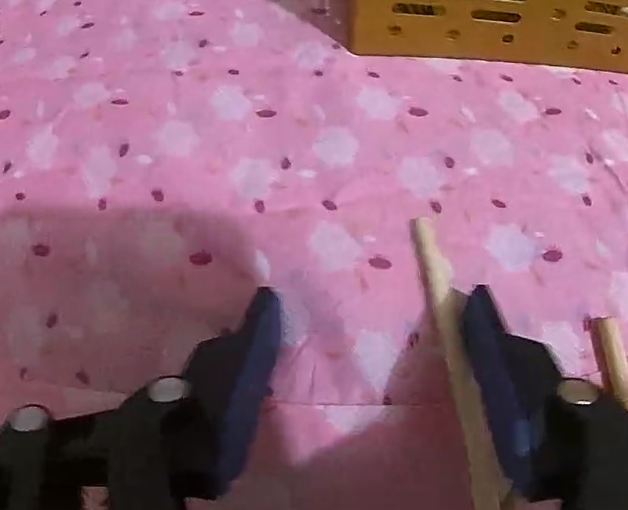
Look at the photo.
Does the camera see the surface at (220,406) at a greater distance than the surface at (333,321)? No
What's the camera's distance to the surface at (261,330)? 10.4 cm
What's the distance between the surface at (401,176) and the surface at (479,304)? 5.4 cm
